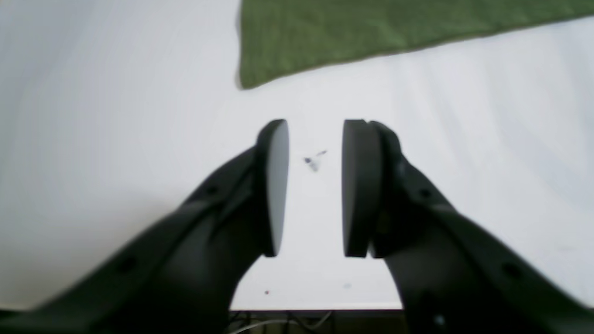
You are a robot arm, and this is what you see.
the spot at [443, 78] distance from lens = 207 mm
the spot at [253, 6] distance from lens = 282 mm
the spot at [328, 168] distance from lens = 221 mm
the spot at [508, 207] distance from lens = 176 mm
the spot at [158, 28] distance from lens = 325 mm
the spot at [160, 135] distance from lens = 292 mm
